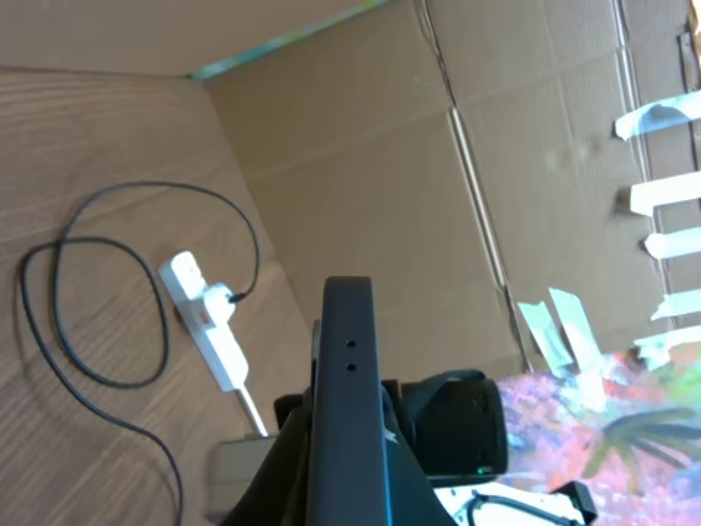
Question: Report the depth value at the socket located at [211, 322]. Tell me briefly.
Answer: The socket located at [211, 322] is at a depth of 24.8 inches.

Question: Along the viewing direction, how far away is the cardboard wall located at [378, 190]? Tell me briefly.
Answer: The camera is separated from the cardboard wall located at [378, 190] by 38.0 inches.

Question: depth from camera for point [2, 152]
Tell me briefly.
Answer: The camera is separated from point [2, 152] by 17.8 inches.

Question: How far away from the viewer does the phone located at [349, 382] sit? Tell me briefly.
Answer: In camera coordinates, the phone located at [349, 382] has a depth of 3.4 inches.

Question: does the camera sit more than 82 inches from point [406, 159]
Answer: no

